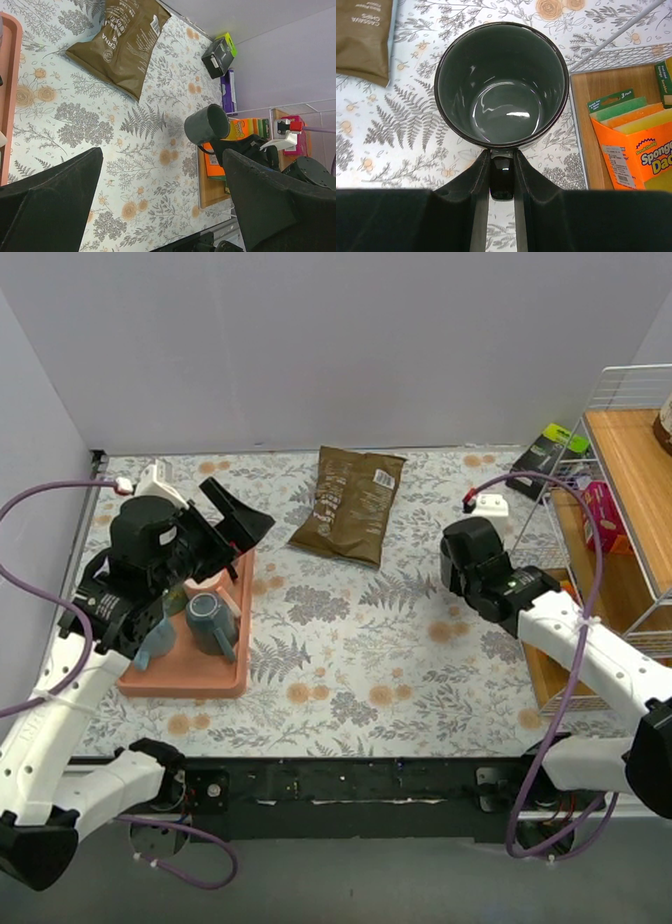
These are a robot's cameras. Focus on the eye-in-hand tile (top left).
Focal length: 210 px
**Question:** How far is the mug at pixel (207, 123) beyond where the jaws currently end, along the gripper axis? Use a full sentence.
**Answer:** The remaining forward travel before the fingers are even with the mug at pixel (207, 123) is 9.4 in.

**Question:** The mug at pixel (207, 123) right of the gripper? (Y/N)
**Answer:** Y

